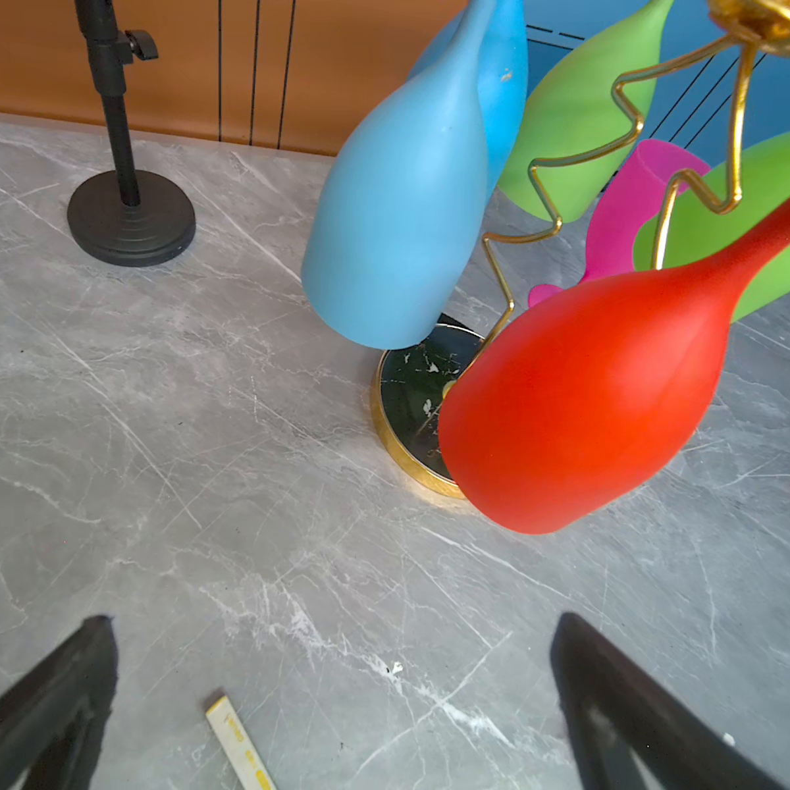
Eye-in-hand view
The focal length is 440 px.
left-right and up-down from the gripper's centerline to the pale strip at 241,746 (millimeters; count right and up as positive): (-55, -191)
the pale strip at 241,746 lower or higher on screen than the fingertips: lower
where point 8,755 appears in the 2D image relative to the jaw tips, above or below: below
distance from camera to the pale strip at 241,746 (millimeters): 247
